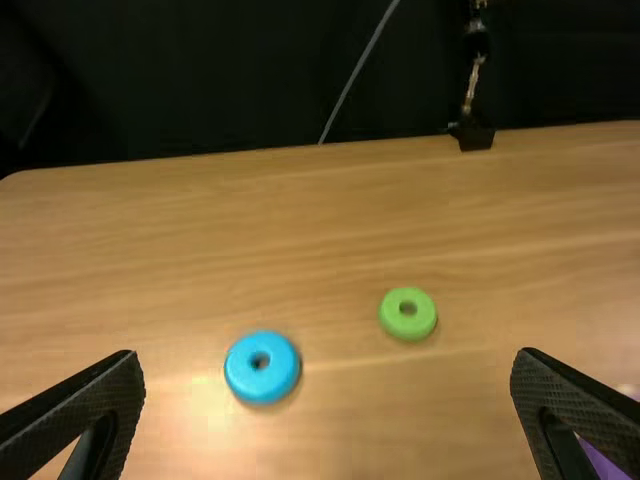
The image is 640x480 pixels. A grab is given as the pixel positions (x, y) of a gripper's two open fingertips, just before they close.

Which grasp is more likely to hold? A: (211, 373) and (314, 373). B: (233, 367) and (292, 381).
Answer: A

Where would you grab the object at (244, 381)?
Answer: [[215, 388], [309, 353]]

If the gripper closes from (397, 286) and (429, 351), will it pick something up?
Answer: Yes

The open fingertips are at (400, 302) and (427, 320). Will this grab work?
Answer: No

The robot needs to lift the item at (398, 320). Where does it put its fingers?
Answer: [[368, 309], [446, 328]]

